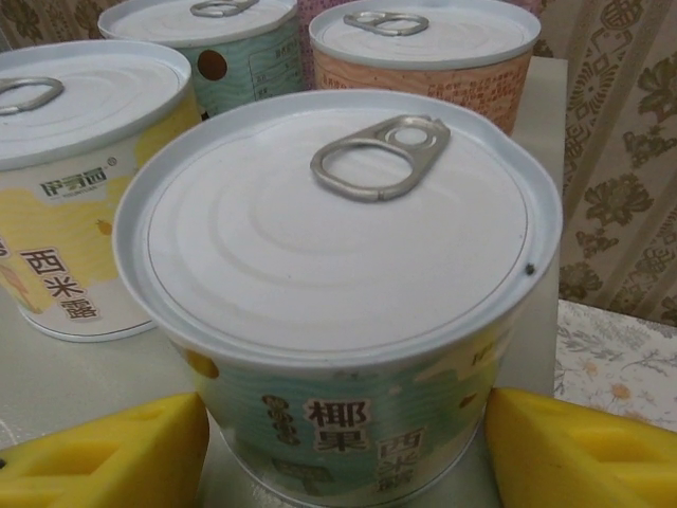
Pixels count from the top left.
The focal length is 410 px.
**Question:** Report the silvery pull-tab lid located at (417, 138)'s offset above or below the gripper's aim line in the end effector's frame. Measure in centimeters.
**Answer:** up 5.7 cm

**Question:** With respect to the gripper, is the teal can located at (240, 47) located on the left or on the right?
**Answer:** left

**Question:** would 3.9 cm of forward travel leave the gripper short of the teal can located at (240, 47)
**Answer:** yes

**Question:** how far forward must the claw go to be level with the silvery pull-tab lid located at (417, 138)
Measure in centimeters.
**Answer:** 1.9 cm

